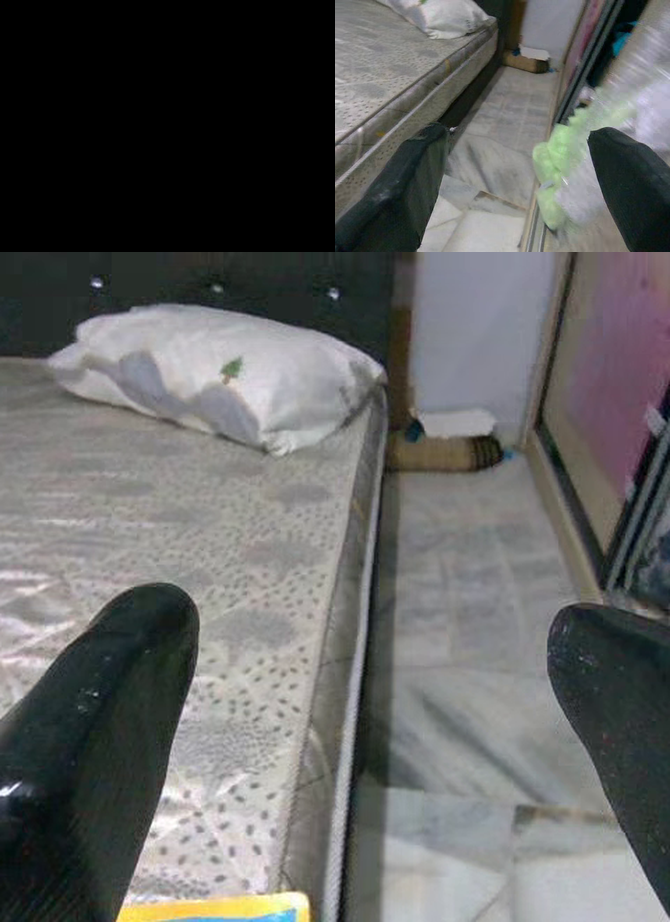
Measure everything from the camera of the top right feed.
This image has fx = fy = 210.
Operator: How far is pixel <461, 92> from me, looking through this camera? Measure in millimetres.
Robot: Approx. 1023 mm
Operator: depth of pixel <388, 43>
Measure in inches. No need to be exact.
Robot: Approx. 34 in
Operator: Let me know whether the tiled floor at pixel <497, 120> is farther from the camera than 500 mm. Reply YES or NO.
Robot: YES
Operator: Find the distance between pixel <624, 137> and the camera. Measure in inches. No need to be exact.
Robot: Approx. 3 in
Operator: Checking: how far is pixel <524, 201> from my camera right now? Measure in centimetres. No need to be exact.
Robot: Approx. 89 cm
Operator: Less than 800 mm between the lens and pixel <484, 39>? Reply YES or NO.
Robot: NO
